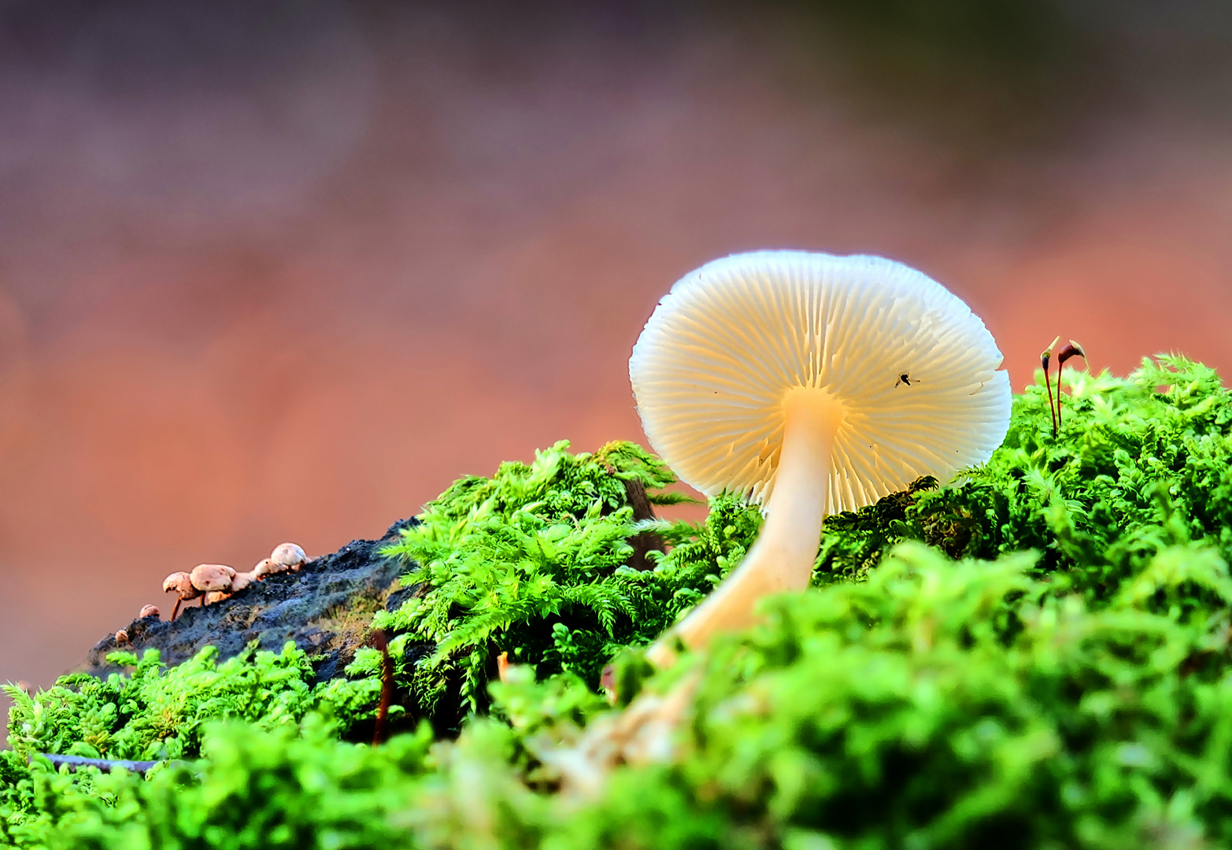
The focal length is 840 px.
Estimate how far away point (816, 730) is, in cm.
3.6
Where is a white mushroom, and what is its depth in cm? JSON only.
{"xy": [811, 399], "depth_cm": 8.2}
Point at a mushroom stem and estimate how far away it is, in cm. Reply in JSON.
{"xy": [778, 530], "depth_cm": 7.1}
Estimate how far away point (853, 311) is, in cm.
7.4
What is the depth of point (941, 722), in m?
0.035
